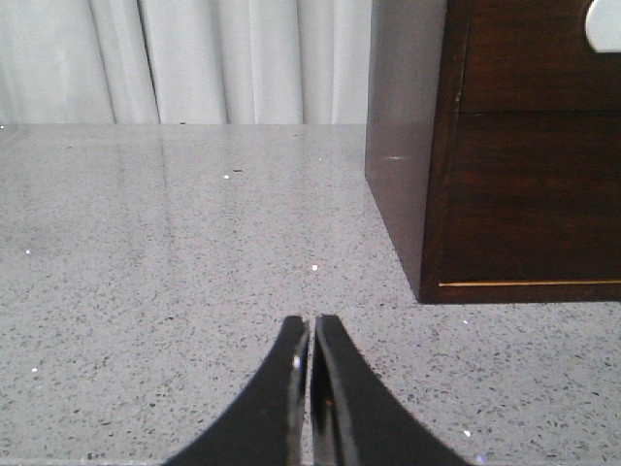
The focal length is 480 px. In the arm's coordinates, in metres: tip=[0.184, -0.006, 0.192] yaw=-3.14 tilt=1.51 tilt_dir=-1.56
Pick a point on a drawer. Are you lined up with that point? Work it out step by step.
Drawer: at (534, 217)
Where the gripper would land, going straight down: below the picture
Offset right in the picture ≈ 0.124 m
Offset up in the picture ≈ 0.152 m
Picture right, in the arm's axes = (cos(yaw), sin(yaw)) = (cos(-3.14), sin(-3.14)) = (-1.000, -0.002)
Picture up, in the arm's axes = (-sin(yaw), cos(yaw)) = (0.002, -1.000)
Move = offset right · picture right + offset up · picture up = 0.124 · (-1.000, -0.002) + 0.152 · (0.002, -1.000) = (-0.124, -0.152) m
Target = tip + move = (0.184, -0.006) + (-0.124, -0.152) = (0.060, -0.158) m
Distance to move = √((-0.124)² + (-0.152)²) = 0.196 m
Lined up (within 0.02 m)? 0.196 ≥ 0.02, so no
